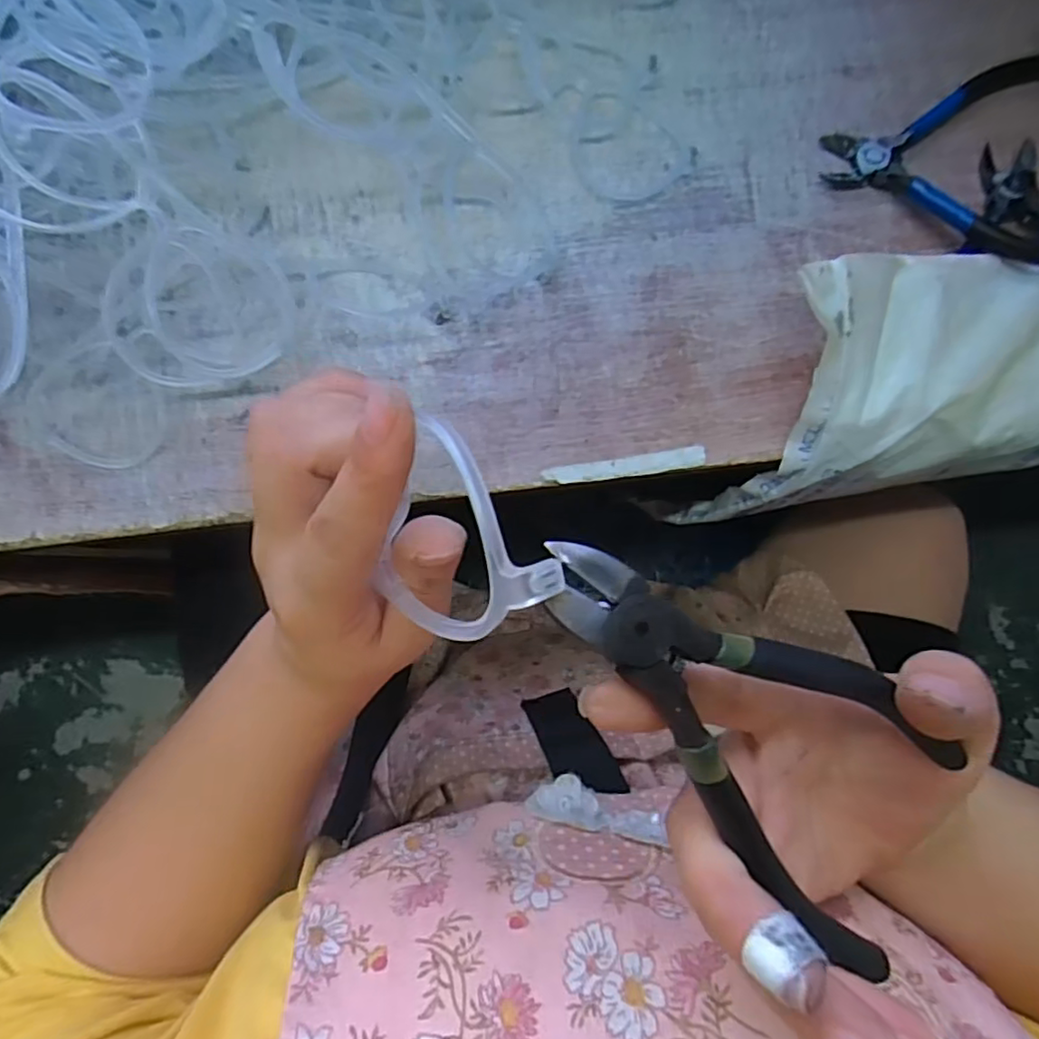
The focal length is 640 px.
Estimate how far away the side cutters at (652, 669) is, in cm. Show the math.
Edges: (546, 602), (889, 973)
Physical size ~ 11.3 cm
Apparent size = sqrt((889 - 546)**2 + (973 - 602)**2) = 505 px
Distance from the camera = focal length * physical size / apparent size = 640 * 11.3 / 505 = 14.3 cm
